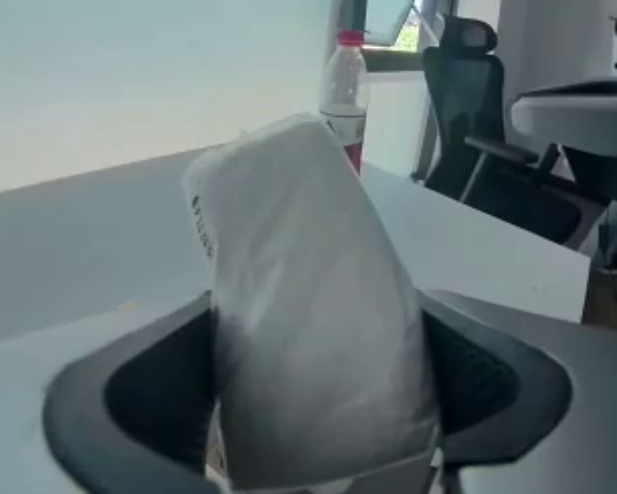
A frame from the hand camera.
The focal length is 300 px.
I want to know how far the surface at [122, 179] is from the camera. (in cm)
41.9 cm.
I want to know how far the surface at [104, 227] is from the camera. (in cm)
32.6 cm.
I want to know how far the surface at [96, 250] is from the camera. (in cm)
29.6 cm.
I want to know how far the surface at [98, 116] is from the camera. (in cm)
64.5 cm.
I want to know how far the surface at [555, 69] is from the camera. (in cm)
170.7 cm.
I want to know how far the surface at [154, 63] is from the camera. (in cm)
65.6 cm.
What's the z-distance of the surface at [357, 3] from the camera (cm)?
83.8 cm.
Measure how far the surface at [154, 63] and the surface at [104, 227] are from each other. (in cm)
58.6 cm.
